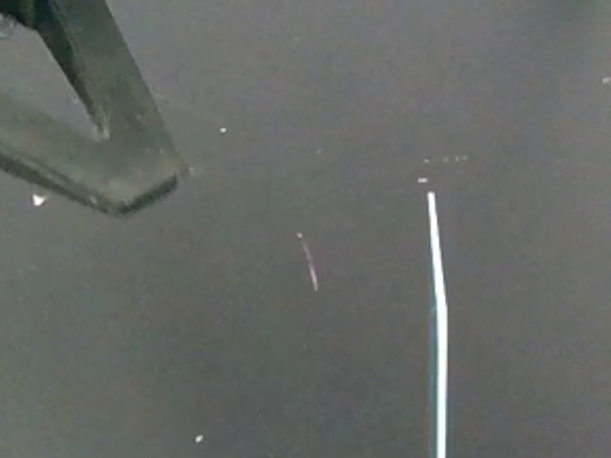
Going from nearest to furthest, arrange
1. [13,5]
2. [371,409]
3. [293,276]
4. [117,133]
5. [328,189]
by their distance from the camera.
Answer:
[117,133] < [13,5] < [371,409] < [293,276] < [328,189]

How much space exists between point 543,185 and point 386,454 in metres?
0.229

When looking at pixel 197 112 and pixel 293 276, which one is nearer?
pixel 293 276

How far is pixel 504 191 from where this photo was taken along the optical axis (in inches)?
18.33

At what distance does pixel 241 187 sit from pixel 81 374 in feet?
0.473

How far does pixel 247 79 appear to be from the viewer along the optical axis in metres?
0.523

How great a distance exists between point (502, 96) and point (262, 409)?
324 mm

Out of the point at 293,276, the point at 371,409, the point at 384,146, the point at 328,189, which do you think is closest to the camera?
the point at 371,409

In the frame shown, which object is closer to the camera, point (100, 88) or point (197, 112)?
point (100, 88)

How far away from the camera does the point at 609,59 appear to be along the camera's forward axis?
63.4 cm

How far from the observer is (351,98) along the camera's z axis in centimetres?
52.3

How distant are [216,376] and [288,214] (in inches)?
4.50

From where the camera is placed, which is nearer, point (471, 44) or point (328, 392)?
point (328, 392)

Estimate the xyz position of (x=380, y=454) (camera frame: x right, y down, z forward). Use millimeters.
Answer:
(29, 88, 310)

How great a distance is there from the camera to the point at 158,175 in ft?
0.507

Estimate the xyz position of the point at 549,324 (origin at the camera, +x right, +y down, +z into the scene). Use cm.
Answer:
(11.8, 4.6, 38.0)

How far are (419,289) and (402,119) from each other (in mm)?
158

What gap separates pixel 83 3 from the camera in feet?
0.577

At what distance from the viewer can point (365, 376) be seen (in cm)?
34.1

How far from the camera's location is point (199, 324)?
354mm

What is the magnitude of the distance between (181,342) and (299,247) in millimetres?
85

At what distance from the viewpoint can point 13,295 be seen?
1.166 ft

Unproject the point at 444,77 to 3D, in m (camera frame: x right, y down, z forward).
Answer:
(0.097, -0.105, 0.566)
